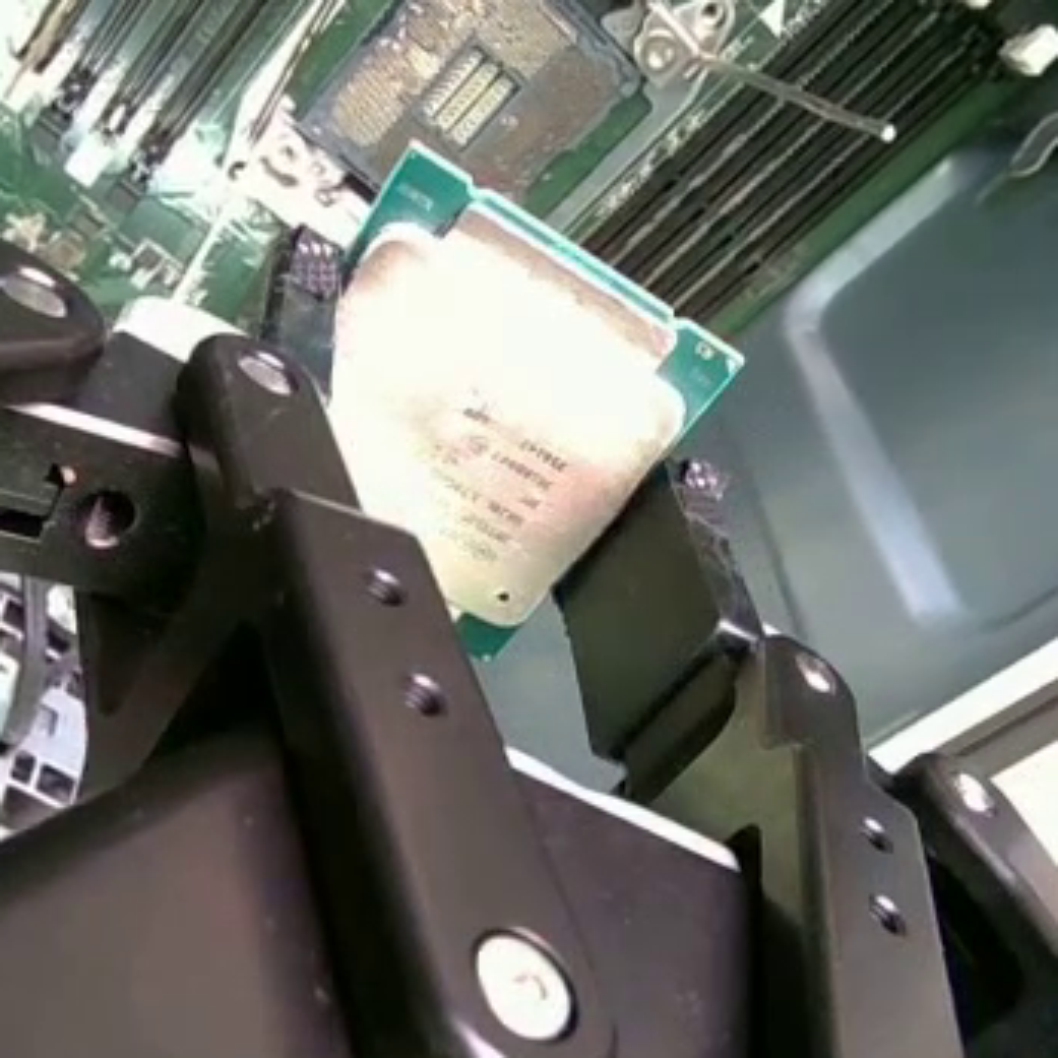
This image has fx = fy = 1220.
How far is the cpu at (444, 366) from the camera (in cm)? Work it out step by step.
Real size ≈ 4.5 cm
Edges: (344, 283), (618, 512)
Size in the image = √((618 - 344)² + (512 - 283)²) = 357 px
Distance = focal length × real size / size in the image = 1220 × 4.5 / 357 = 15.4 cm
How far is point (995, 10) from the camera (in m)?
0.24
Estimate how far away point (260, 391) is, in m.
0.12
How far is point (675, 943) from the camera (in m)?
0.09
